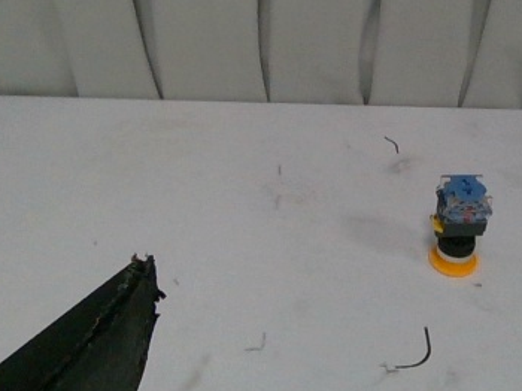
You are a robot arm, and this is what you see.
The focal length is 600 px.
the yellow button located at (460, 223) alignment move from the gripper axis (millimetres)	right: 80 / down: 202
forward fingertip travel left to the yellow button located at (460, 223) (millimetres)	270
